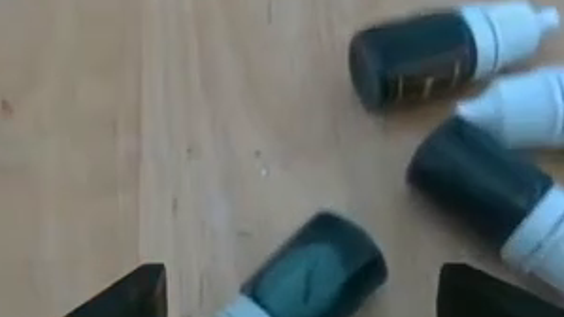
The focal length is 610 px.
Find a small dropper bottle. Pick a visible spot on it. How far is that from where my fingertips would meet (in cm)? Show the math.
Where the fingertips would meet: pixel (301, 284), depth ≈ 11.0 cm
Small dropper bottle: pixel (555, 240), depth ≈ 11.4 cm
Ahead = object depth - fingertip depth = 11.4 - 11.0 = 0.4 cm
Right of the fingertips ≈ 4.8 cm
Down from the fingertips ≈ -0.7 cm
Distance = sqrt(ahead^2 + right^2 + down^2) = sqrt(0.4^2 + 4.8^2 + (-0.7)^2) = 4.9 cm
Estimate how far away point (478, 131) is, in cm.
12.5
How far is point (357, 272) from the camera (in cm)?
11.1
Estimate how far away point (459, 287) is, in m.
0.10
